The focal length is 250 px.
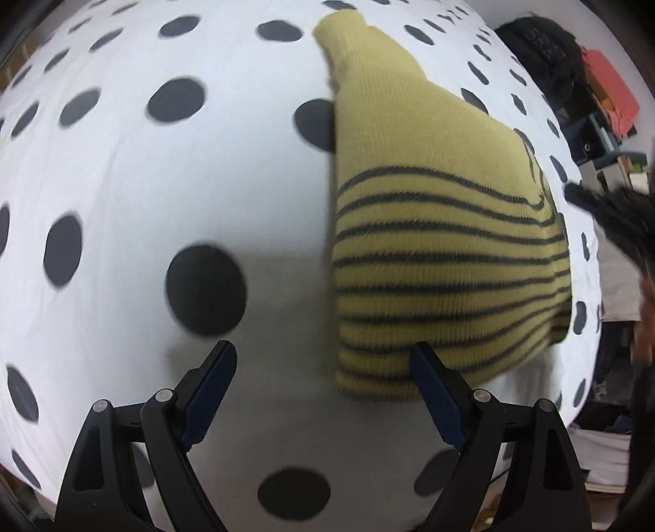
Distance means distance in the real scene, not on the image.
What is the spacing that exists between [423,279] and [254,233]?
11.4 centimetres

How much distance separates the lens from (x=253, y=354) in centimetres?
16.0

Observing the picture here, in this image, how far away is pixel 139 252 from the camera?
0.145 metres

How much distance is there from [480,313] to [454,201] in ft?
0.258

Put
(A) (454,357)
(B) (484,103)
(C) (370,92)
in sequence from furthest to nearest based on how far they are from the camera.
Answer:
(B) (484,103) > (C) (370,92) > (A) (454,357)

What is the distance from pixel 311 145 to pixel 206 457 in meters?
0.257

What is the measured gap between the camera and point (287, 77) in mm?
191

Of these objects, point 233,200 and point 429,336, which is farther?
point 233,200

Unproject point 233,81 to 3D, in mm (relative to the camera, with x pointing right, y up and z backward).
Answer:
(-85, 184, -178)

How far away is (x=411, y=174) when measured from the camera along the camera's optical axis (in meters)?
0.154

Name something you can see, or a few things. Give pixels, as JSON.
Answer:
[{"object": "black bag", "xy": [540, 53]}]

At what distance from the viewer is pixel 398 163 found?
0.509 feet

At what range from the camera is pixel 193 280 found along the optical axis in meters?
0.154

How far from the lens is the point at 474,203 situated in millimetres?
161

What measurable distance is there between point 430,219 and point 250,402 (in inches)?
6.72

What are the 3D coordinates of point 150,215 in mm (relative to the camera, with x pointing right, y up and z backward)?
(-126, 43, -150)

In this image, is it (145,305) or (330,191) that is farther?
(330,191)

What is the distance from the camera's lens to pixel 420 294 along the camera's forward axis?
141 mm
